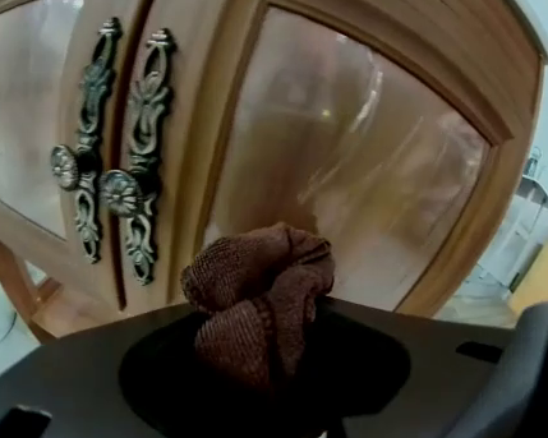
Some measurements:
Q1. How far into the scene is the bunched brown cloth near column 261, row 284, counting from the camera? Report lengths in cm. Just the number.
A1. 8.8

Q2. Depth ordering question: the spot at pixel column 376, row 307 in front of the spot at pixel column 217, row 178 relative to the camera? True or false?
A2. false

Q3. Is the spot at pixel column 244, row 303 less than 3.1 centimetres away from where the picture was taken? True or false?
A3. false

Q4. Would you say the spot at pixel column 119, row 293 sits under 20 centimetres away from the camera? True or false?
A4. true

